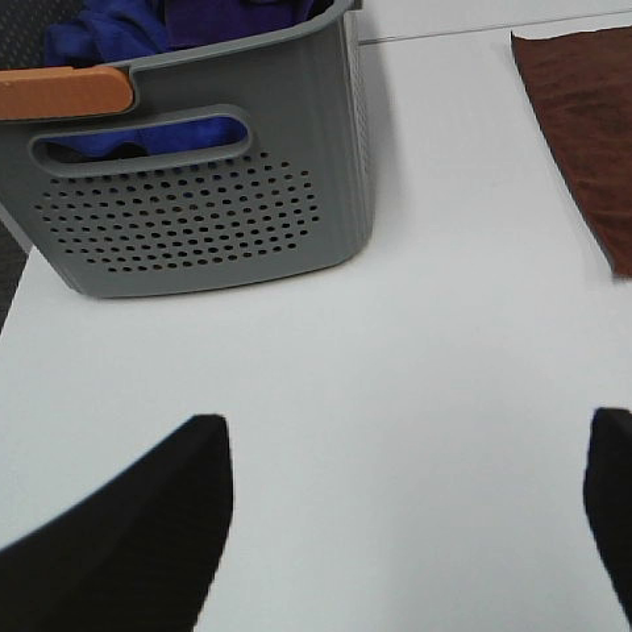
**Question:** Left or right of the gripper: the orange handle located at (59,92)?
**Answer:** left

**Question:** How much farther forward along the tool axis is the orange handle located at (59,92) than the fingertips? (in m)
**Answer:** around 0.236 metres

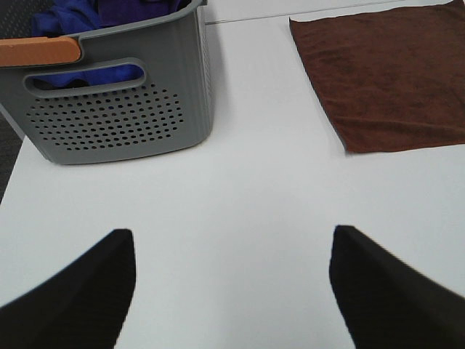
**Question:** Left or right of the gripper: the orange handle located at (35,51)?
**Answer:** left

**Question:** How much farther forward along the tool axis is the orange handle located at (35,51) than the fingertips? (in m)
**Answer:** around 0.236 metres

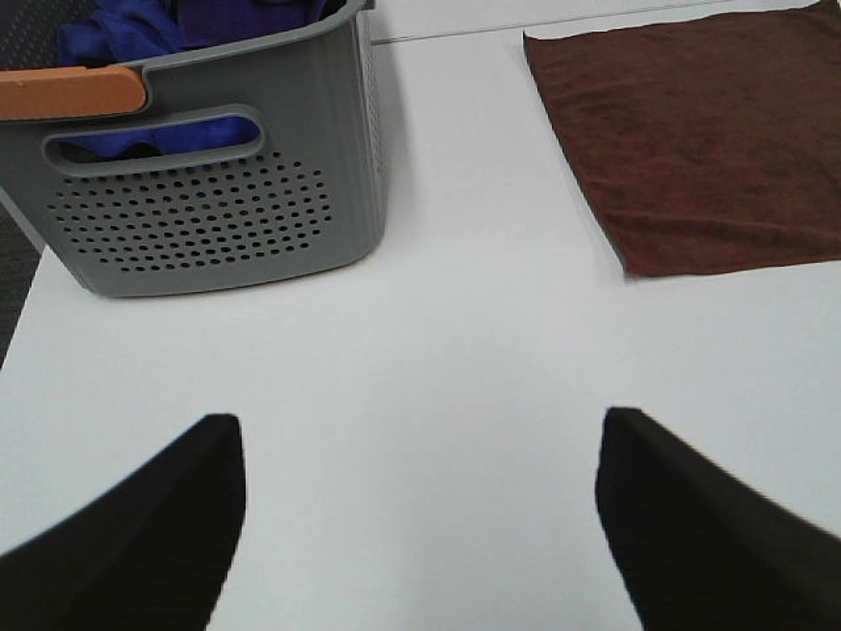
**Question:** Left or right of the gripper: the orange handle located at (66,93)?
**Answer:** left

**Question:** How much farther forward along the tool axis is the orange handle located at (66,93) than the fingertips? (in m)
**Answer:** around 0.236 metres

